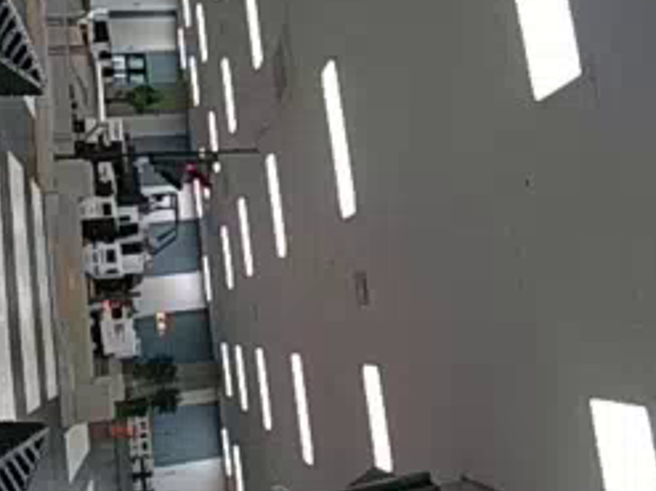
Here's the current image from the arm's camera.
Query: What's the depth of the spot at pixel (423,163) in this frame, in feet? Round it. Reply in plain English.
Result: The distance from the camera to the spot at pixel (423,163) is 11 ft.
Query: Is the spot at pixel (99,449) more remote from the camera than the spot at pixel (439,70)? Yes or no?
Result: Yes
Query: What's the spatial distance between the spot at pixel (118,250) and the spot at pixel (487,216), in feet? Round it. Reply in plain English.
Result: Going straight from the spot at pixel (118,250) to the spot at pixel (487,216) covers 24 ft.
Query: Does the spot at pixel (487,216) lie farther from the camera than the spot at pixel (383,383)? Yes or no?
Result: No
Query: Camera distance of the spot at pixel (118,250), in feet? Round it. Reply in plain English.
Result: The spot at pixel (118,250) lies at roughly 29 ft from the camera.
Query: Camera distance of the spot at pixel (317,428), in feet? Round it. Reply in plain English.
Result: In this image, the depth of the spot at pixel (317,428) is roughly 20 ft.
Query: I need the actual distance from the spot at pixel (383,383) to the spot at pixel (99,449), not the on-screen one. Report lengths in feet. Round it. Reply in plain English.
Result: The estimated distance from the spot at pixel (99,449) to the spot at pixel (383,383) is 22 ft.
